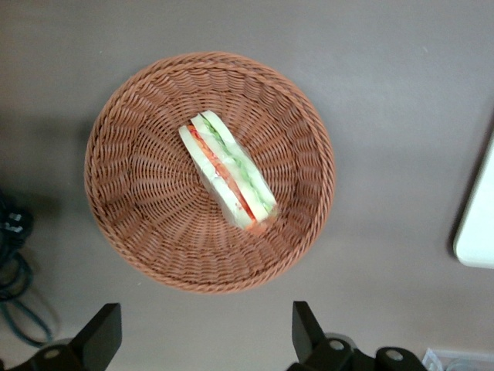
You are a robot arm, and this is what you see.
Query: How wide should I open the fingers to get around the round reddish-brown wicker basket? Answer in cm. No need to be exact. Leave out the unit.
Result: 29
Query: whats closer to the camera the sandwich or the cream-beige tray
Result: sandwich
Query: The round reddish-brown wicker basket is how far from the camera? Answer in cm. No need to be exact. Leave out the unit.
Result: 39
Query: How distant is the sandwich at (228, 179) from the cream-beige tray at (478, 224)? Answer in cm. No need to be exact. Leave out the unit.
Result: 40
